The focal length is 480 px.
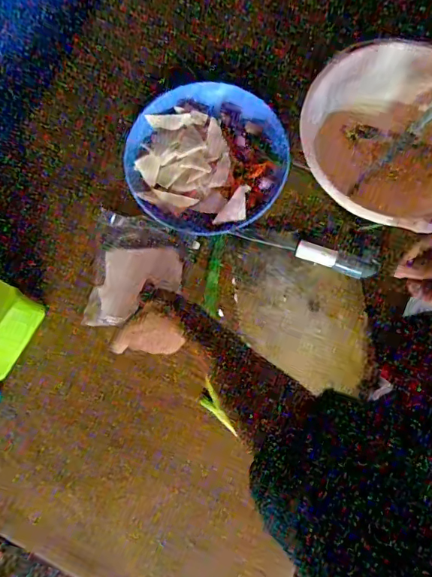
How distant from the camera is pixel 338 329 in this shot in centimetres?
63.2

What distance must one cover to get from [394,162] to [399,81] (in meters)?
0.106

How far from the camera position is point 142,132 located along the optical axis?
687 millimetres

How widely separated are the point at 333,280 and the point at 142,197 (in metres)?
0.283

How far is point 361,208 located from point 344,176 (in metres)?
0.141

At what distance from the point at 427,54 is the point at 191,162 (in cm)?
33.4

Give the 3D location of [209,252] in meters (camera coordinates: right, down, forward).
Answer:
(-0.007, -0.049, 0.641)

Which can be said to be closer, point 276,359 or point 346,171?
point 276,359

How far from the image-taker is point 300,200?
0.655 m

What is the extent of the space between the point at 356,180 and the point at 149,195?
29.4 cm

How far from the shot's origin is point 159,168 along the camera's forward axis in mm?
675

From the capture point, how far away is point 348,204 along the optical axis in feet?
1.882

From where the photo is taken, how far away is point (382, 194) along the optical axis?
68.2cm

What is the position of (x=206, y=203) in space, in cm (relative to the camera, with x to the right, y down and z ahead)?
(-1.2, -11.7, 66.0)

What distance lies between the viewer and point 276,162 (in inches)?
26.46

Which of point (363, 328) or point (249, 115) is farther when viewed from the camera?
point (249, 115)

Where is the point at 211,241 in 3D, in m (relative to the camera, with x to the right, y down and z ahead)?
(-0.005, -0.064, 0.640)

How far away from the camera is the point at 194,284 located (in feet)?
2.094

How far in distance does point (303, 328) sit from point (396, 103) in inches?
13.59

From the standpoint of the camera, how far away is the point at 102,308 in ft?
2.119
